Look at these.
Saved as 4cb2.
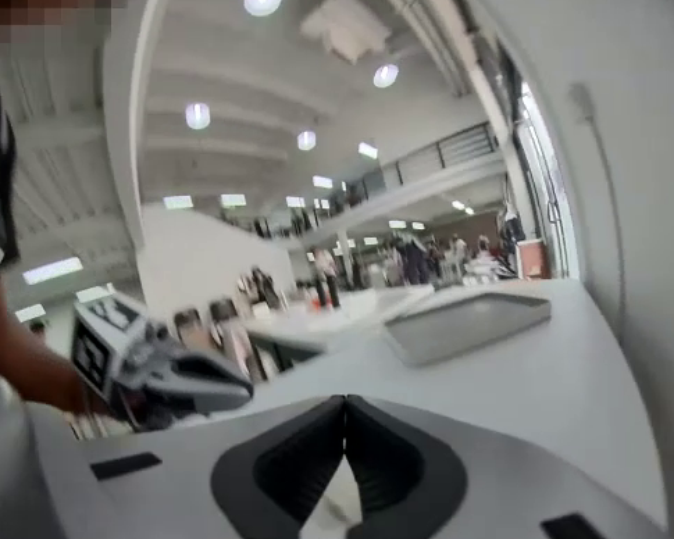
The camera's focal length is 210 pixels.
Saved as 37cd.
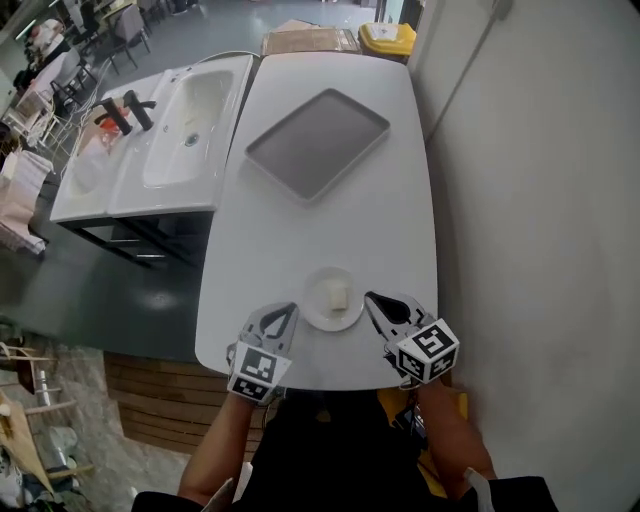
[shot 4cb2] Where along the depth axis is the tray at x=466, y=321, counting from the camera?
0.4 metres
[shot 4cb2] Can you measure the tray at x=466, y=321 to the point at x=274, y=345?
0.7 metres
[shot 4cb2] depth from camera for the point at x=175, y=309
3.4 metres
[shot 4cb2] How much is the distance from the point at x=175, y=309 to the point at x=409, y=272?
4.6 metres
